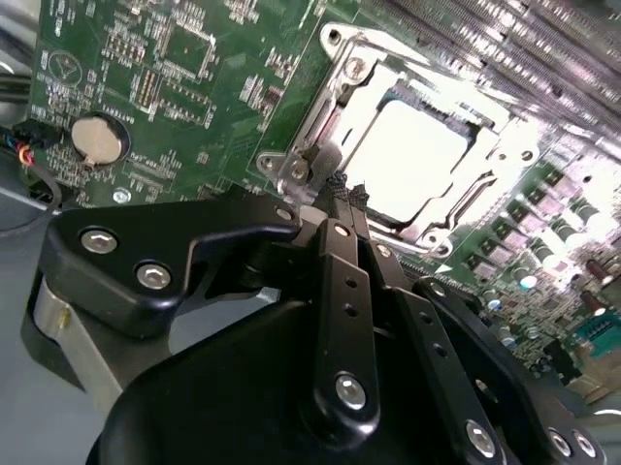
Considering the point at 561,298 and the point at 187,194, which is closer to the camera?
the point at 187,194

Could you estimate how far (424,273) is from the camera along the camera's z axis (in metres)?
0.194

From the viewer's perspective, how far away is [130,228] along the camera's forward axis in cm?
8.0

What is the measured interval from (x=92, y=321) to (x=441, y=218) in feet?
0.472

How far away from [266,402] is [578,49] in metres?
0.158

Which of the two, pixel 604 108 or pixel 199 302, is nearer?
pixel 199 302

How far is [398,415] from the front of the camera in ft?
0.232

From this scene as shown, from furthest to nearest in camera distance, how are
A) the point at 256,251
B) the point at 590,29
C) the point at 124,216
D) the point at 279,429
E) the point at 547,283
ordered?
the point at 547,283 > the point at 590,29 > the point at 256,251 > the point at 124,216 > the point at 279,429

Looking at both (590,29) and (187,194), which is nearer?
(590,29)

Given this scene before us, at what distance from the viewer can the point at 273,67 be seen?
144 millimetres

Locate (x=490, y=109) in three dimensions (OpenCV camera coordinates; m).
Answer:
(0.071, -0.047, 0.149)

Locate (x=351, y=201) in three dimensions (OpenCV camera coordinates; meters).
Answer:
(0.017, -0.011, 0.149)

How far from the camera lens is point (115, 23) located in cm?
13.7

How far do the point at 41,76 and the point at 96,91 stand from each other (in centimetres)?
2.1

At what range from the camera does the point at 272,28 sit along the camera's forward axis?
13.7 cm

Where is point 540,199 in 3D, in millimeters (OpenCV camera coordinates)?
(101, -14, 166)

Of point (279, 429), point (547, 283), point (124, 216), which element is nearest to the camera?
point (279, 429)

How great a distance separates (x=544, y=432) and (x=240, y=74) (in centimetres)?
14.2

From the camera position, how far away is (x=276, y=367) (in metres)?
0.070

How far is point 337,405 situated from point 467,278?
0.158 m

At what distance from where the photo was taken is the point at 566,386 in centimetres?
20.5

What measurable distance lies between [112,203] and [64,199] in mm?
21

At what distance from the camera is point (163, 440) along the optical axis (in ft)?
0.166
